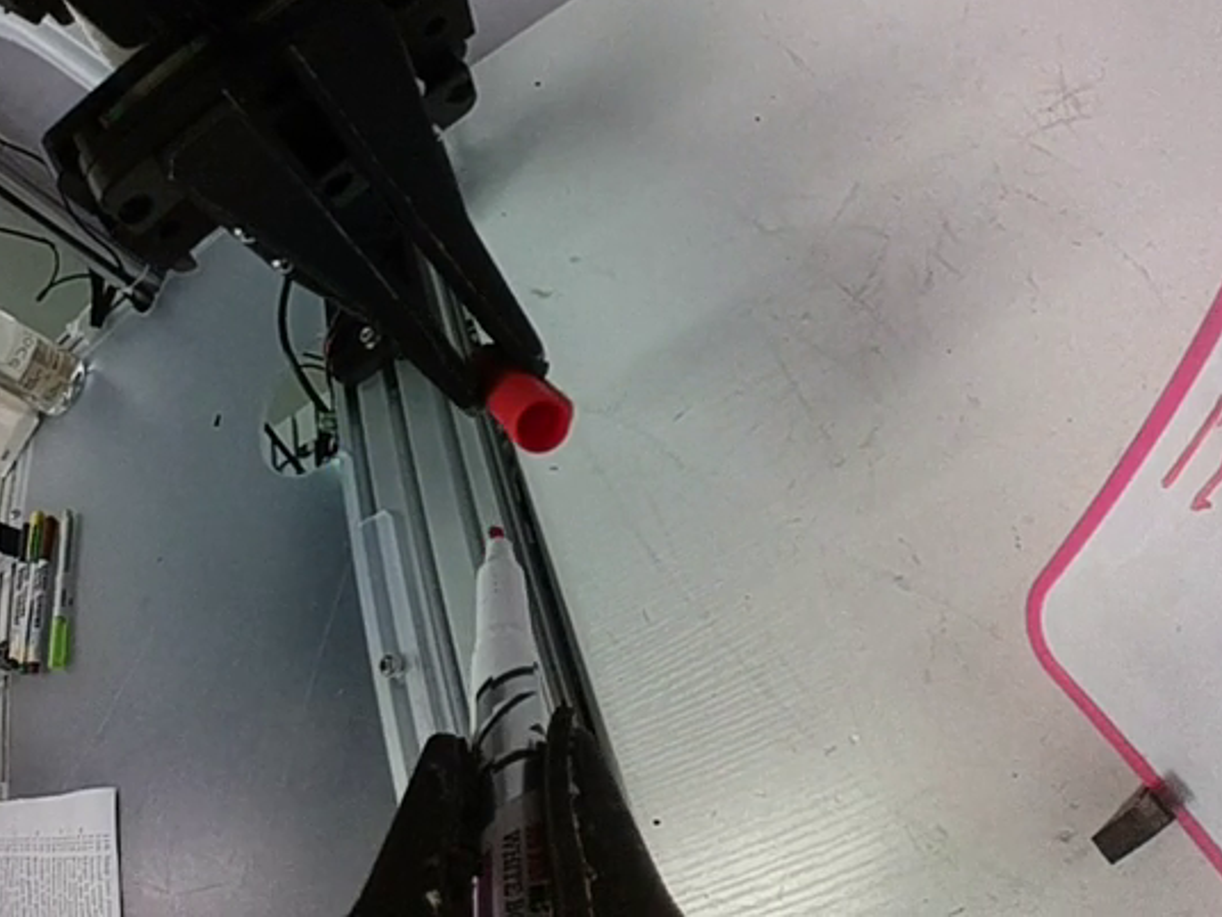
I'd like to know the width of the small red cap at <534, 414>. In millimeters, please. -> 12 mm.
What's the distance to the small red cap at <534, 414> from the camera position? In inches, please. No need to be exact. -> 6 in.
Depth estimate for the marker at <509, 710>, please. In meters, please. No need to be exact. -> 0.10 m.
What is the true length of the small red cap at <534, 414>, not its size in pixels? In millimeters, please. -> 17 mm.
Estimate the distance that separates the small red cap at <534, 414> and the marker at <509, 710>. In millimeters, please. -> 60 mm.
